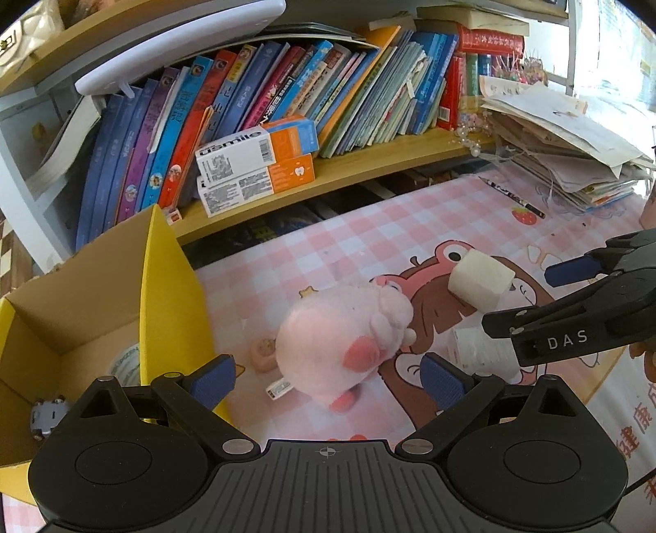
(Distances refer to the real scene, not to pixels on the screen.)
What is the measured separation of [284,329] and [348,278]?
0.431 ft

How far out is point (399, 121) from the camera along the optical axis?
16.92 inches

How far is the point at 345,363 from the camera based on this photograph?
17.2cm

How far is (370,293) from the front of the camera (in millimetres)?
215

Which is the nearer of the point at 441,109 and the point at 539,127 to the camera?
the point at 539,127

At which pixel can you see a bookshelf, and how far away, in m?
[349, 168], 0.396 m

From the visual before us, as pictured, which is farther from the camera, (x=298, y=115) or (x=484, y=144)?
(x=484, y=144)

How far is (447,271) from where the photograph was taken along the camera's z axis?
0.30 meters

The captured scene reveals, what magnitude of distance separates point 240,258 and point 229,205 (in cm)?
6.8

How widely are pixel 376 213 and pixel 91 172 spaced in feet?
1.27

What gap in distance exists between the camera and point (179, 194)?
35.9 cm

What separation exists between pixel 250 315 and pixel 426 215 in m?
0.24

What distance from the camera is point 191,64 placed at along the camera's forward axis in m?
0.28

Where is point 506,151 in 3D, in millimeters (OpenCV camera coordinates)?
(309, -231, 434)

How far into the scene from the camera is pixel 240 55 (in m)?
0.29

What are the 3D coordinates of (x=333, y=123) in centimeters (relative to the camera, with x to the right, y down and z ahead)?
(0.6, -21.9, 38.0)

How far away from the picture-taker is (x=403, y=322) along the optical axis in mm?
212

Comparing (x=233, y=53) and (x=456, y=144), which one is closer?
(x=233, y=53)
